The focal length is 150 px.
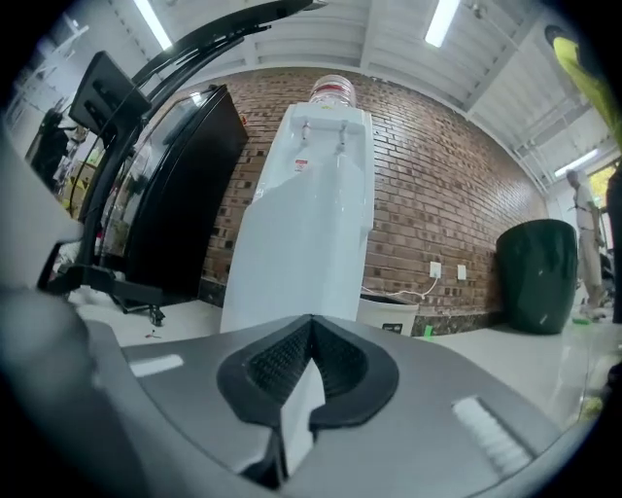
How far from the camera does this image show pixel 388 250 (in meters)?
0.711

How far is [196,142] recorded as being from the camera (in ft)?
1.436

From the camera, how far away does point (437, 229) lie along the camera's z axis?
28.84 inches

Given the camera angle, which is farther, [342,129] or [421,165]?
[421,165]

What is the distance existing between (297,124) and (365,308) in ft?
1.875

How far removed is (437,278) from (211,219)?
1.289 m

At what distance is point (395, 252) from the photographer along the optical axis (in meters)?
0.709

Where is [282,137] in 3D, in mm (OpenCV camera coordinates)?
(-88, -322, 378)

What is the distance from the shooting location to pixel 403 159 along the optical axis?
0.807 meters

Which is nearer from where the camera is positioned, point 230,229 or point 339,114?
point 339,114

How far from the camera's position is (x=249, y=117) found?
33.75 inches

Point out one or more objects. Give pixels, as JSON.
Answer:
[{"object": "door", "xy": [293, 264]}]

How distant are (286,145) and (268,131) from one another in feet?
2.252

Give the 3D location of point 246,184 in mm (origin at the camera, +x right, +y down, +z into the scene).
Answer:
(-374, -350, 766)

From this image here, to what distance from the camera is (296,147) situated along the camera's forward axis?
1.298ft

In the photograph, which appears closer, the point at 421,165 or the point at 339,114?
the point at 339,114

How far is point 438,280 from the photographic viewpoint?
2.241 feet

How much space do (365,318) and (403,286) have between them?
0.502 m
